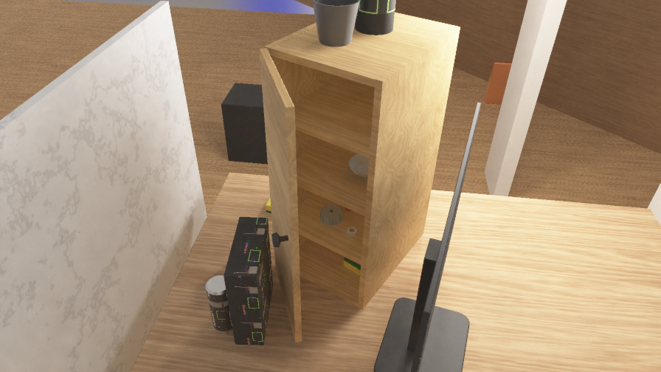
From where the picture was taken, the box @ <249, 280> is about 91.1 cm away.
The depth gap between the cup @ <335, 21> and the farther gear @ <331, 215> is 25.9 cm.
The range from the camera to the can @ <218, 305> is 99.1 cm.
